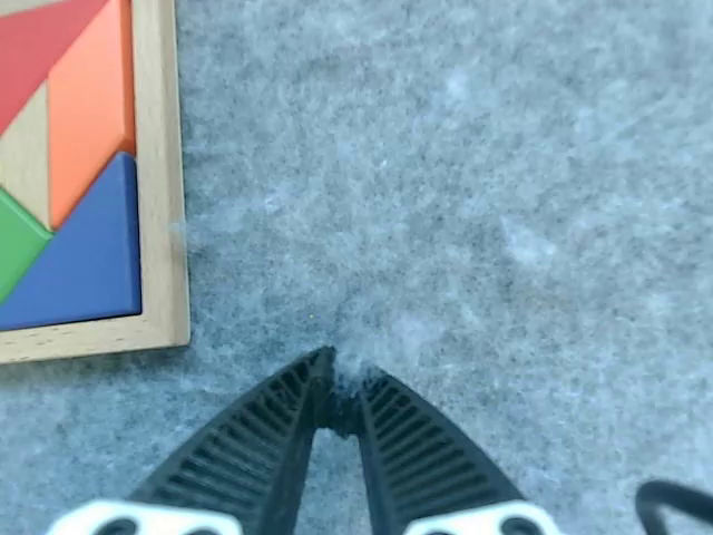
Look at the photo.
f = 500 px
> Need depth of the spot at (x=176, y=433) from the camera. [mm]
Its depth is about 143 mm.
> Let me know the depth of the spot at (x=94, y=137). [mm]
Roughly 147 mm.
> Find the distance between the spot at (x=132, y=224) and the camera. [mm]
About 143 mm.
